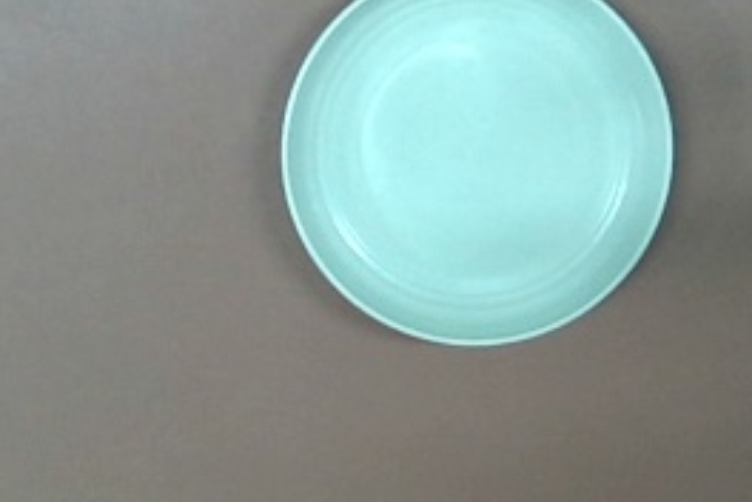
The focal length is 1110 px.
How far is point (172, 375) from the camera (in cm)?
55.8
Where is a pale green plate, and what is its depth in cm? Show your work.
Position in the image: (479, 121)
Edge pixels: (283, 151), (670, 151)
Size in pixels = 670 - 283 = 387 px
True size: about 18.1 cm
Depth = focal length * true size / size in pixels = 1110 * 18.1 / 387 = 51.9 cm
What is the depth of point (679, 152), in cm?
53.2
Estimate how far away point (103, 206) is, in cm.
54.5
